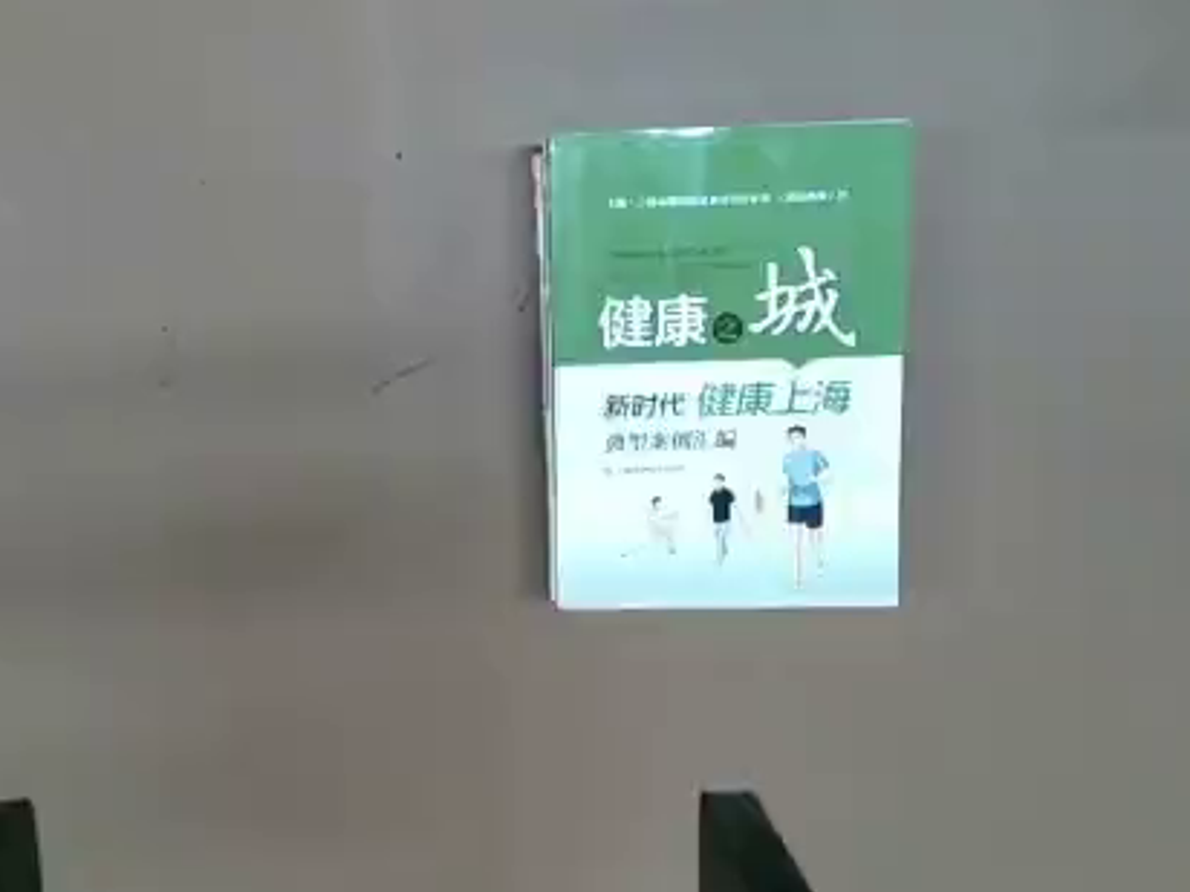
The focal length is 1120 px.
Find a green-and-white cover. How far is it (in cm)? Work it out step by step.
Pixel: (720, 267)
Endpoints: (724, 131), (724, 607)
Size in the image = 607 - 131 = 476 px
Physical size ≈ 23.7 cm
Depth = focal length × physical size / size in the image = 1120 × 23.7 / 476 = 55.8 cm
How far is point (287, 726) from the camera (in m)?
0.633
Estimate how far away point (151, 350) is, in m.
0.602
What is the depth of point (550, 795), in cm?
63.4
